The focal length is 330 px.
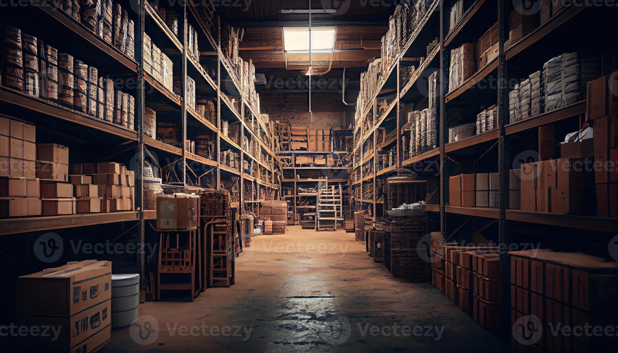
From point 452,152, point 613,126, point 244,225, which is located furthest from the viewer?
point 244,225

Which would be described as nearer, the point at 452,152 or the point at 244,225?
the point at 452,152

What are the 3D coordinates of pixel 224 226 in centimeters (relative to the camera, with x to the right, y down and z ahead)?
(-122, 72, 475)

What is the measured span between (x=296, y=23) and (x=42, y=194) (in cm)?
907

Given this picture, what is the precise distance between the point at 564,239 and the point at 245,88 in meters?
8.63

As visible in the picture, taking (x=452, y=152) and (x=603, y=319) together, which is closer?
(x=603, y=319)

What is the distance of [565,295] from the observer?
2.18 metres

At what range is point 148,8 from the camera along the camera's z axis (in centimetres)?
400

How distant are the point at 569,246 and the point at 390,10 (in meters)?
8.60

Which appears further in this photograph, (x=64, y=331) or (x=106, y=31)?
(x=106, y=31)

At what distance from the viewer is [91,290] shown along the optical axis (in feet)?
8.45

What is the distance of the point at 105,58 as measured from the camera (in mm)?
3432

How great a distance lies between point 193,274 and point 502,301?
10.9 ft

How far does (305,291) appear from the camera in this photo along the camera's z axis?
424 cm

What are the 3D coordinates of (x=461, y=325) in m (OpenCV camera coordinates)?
(1.46, 1.42, 3.15)

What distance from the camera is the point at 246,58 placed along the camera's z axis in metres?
13.2

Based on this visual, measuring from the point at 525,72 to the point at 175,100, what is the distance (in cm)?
448

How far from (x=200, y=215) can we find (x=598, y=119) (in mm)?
4243

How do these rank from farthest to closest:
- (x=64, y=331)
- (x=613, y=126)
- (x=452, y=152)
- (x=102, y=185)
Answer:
(x=452, y=152) → (x=102, y=185) → (x=64, y=331) → (x=613, y=126)

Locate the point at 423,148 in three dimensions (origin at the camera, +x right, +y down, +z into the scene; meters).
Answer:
(1.82, -0.45, 5.24)

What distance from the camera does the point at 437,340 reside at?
2.79 meters

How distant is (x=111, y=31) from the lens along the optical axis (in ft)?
11.4

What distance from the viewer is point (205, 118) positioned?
6.68m
